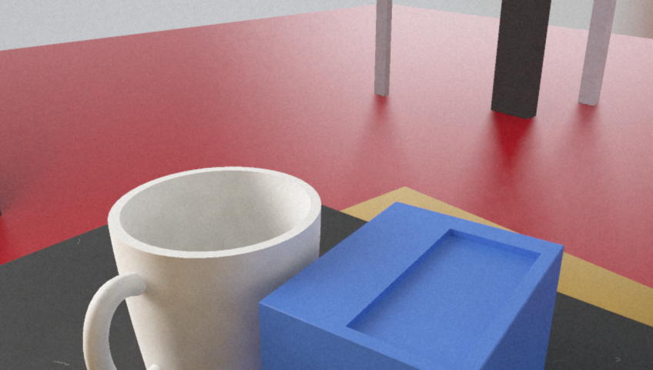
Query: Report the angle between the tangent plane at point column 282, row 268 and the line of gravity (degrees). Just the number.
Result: 3
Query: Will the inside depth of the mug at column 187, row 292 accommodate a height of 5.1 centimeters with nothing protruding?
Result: Yep
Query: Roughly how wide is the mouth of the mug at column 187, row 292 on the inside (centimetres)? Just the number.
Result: 8.8
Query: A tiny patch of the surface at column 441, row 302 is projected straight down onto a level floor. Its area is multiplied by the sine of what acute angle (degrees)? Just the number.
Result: 90
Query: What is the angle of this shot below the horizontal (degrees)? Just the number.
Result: 23
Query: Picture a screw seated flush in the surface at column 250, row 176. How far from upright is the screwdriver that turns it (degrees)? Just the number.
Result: 88
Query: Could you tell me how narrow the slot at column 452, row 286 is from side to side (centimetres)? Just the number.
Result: 4.3
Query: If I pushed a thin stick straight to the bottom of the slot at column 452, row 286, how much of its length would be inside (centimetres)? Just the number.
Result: 0.4
